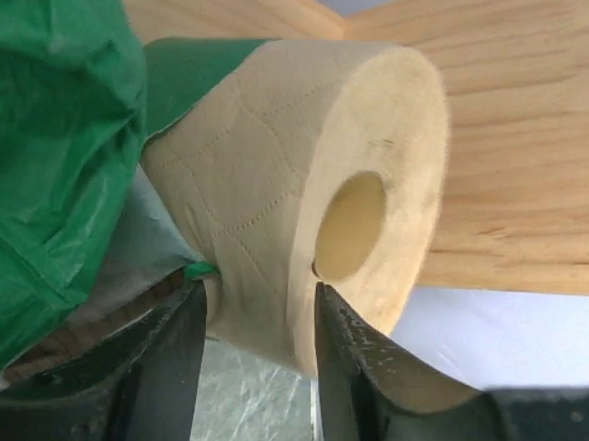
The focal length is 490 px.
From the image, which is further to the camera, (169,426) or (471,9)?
(471,9)

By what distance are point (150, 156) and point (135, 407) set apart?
3.34 inches

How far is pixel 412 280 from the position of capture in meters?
0.206

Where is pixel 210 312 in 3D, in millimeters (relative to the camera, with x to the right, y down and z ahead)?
(-25, 28, 147)

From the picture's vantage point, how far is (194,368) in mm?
122

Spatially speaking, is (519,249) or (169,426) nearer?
(169,426)

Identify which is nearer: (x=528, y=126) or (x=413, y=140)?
(x=413, y=140)

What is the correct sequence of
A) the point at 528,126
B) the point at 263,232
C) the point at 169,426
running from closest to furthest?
the point at 169,426 → the point at 263,232 → the point at 528,126

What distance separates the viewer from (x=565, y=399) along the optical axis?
3.2cm

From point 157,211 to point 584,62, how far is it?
25.2 cm

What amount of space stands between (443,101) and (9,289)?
15.7 cm

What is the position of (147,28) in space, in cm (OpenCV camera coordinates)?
(-7.1, -9.3, 23.6)

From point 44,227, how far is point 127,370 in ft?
0.100

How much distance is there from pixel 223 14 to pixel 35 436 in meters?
0.267

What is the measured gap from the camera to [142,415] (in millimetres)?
81

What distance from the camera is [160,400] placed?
9.2cm

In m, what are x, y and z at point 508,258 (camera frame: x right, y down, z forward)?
(0.126, 0.023, 0.291)

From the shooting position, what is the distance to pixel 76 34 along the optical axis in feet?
0.231

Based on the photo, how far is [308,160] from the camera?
127 mm

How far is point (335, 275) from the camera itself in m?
0.166

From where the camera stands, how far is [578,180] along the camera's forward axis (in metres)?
0.269

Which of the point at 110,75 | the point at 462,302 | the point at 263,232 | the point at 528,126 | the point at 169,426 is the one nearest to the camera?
the point at 110,75
